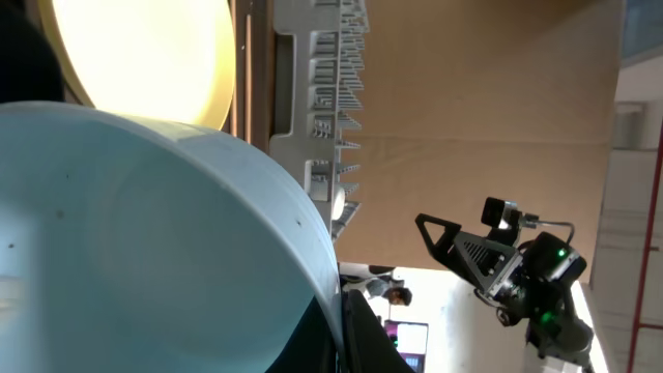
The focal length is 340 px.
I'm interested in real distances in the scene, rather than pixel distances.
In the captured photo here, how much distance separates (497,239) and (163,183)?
0.455 meters

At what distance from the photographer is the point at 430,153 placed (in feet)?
3.307

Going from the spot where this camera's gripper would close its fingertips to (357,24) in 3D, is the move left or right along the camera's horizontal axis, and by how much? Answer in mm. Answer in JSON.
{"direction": "right", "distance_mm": 57}

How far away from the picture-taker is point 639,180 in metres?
2.533

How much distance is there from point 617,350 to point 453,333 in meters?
1.285

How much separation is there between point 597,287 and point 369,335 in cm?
347.3

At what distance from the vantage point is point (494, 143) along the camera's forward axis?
3.196ft

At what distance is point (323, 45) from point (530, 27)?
0.739 m

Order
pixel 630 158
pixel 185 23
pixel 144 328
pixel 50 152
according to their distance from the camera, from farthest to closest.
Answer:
1. pixel 630 158
2. pixel 185 23
3. pixel 144 328
4. pixel 50 152

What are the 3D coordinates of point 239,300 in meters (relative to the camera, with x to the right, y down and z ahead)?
(-0.038, 0.046, 0.135)

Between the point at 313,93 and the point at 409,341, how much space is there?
3.278 m

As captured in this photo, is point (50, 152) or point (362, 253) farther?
point (362, 253)

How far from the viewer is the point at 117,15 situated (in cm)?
21.5

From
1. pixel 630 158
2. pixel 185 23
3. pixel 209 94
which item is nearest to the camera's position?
pixel 185 23

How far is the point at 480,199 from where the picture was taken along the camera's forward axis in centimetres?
100.2

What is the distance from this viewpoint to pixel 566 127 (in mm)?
936

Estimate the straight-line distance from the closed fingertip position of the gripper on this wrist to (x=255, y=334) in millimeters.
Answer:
59

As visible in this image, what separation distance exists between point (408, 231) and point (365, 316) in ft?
3.306

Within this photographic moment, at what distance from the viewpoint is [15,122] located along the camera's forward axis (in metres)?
0.080

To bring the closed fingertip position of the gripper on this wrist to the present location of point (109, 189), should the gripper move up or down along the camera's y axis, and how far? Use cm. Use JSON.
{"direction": "up", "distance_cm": 3.3}

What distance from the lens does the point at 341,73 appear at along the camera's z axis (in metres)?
0.742

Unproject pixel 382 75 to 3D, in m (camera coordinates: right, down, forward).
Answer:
(0.145, -0.333, 1.001)

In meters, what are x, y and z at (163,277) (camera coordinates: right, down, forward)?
(-0.069, 0.036, 0.134)

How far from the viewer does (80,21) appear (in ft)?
0.618

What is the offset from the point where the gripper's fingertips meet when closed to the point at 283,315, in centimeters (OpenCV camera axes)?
(-1.9, 1.8, 3.9)

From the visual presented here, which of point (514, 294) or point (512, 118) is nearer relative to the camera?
point (514, 294)
